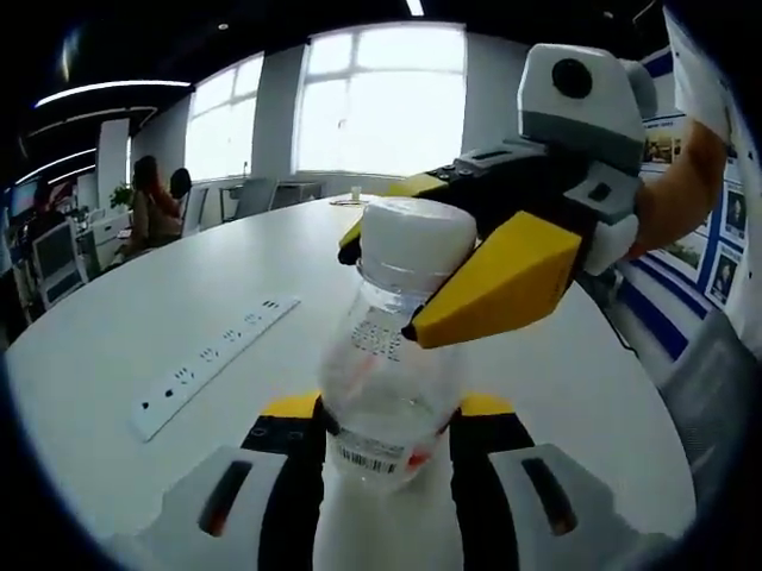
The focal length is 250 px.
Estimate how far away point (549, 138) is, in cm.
9.9
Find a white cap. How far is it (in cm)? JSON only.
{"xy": [417, 240], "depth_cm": 6.3}
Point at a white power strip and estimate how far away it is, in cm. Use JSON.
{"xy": [186, 380], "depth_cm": 18.7}
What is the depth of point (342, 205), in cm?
131.2
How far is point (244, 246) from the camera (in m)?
0.58
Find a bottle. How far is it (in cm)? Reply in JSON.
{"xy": [389, 391], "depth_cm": 7.4}
